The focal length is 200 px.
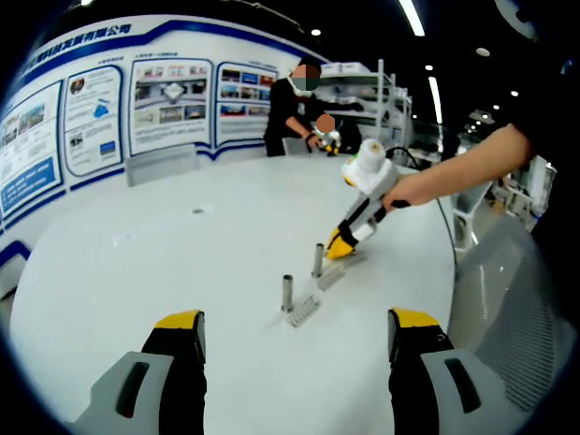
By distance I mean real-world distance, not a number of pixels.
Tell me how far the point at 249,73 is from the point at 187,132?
43.38 inches

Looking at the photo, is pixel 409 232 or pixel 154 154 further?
pixel 154 154

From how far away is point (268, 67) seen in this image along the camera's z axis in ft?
7.02

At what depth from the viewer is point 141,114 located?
1347 mm

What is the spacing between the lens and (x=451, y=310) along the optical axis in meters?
0.21

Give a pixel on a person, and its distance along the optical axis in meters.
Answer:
(293, 113), 1.445 meters

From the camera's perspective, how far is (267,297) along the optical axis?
26.0 centimetres

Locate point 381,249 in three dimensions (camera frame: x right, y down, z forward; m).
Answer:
(0.185, 0.064, 0.370)

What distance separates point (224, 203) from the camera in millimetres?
563

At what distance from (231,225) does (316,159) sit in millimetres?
1081

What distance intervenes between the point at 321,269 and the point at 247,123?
2.45 m

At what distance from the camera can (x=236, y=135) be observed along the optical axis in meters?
2.27

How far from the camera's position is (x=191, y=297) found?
0.24m

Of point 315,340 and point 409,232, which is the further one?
point 409,232

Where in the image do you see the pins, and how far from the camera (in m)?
(286,292), 0.221 m

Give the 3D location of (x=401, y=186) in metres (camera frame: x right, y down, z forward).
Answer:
(0.164, -0.046, 0.257)

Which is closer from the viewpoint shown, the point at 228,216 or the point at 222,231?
the point at 222,231

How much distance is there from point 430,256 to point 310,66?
151.3cm

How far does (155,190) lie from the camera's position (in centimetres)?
68.5
